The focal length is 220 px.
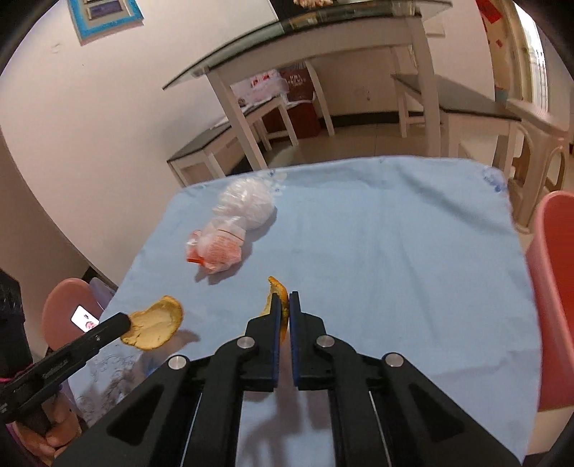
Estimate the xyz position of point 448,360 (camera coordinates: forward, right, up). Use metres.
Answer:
(0.099, 0.106, -0.075)

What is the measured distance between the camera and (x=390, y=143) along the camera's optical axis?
1.220 m

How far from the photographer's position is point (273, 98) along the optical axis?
4.163 ft

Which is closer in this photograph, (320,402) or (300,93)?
(320,402)

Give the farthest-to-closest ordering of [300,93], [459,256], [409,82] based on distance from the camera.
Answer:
1. [300,93]
2. [409,82]
3. [459,256]

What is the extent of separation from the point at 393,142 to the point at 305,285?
1427 millimetres

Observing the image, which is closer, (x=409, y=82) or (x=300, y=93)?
(x=409, y=82)

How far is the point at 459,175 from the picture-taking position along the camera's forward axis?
17.9cm

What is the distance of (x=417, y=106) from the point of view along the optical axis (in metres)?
1.207

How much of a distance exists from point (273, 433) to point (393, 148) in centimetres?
145.6

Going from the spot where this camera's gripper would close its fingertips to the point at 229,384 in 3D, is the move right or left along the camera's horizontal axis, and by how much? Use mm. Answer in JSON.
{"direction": "left", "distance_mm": 19}

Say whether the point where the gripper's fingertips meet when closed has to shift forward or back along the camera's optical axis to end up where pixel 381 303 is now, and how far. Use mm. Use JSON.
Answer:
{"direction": "forward", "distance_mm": 20}

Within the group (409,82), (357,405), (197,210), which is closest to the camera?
(357,405)

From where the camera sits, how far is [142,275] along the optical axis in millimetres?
284

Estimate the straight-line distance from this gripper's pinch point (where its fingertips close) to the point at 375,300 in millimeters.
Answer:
71

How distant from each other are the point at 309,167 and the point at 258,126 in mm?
1625

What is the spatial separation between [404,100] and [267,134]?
3.714 feet

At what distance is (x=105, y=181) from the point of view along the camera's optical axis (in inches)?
28.50

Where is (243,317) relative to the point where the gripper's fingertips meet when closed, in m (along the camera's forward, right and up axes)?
(0.056, -0.038, -0.028)

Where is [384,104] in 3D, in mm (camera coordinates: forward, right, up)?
(1334, 764, 1072)

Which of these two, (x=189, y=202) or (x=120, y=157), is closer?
(x=189, y=202)

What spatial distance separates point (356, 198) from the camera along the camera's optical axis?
231 mm

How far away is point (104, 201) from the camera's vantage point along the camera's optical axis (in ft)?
2.420

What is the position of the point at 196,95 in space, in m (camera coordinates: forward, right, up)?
(1.084, -0.561, 0.934)

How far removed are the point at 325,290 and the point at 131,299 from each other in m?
0.273

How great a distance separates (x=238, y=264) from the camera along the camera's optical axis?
23.2 cm

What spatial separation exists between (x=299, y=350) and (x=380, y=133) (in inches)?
65.33
